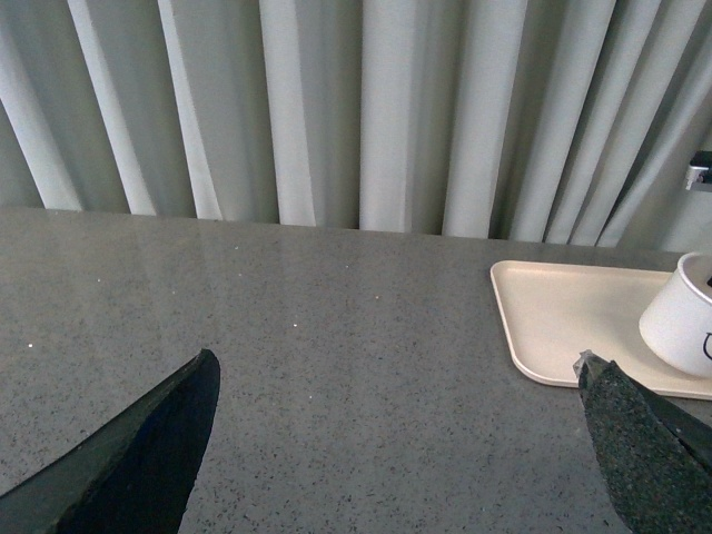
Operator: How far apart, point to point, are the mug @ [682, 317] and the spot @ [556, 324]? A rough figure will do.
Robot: The distance is about 0.13 m.
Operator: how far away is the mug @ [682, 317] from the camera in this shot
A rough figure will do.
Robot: 0.38 m.
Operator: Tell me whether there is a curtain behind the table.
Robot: Yes, a pale curtain hangs behind the table.
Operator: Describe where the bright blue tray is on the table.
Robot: The tray on the right side of the table is pale beige, not bright blue.
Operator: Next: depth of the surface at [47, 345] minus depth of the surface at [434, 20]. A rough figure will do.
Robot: Around -0.07 m, I think.
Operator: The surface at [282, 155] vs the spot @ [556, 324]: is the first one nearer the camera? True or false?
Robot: False.
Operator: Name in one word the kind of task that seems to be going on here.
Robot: Tidying
